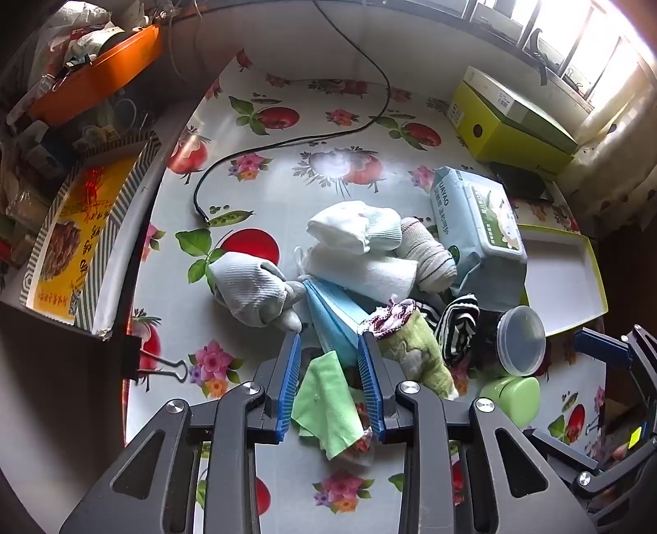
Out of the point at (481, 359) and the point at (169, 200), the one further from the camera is the point at (169, 200).
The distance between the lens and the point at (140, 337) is 8 inches.
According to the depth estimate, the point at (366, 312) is 9 inches from the camera.
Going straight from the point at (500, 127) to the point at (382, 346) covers 15 inches.
